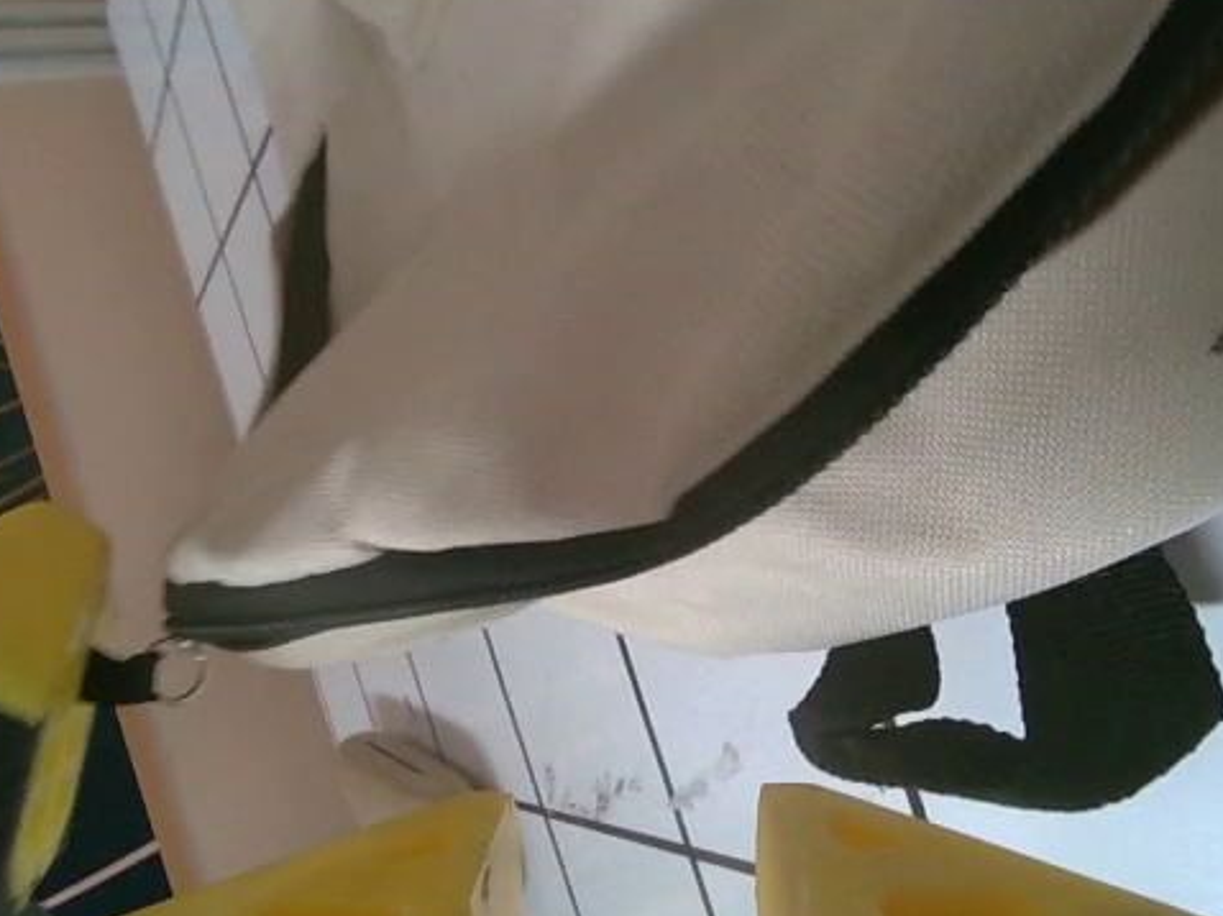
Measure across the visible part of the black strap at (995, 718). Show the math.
True size ≈ 5.8 cm
Edge pixels: (824, 772), (1208, 652)
Size in pixels = √((1208 − 824)² + (772 − 652)²) = 402 px
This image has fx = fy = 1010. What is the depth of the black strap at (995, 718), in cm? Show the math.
Distance from the camera = focal length × true size / size in pixels = 1010 × 5.8 / 402 = 14.6 cm
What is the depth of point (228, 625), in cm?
14.1
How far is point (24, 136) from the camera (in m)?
0.68
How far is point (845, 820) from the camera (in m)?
0.08
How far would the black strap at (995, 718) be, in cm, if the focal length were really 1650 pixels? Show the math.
Distance from the camera = focal length × true size / size in pixels = 1650 × 5.8 / 402 = 23.8 cm
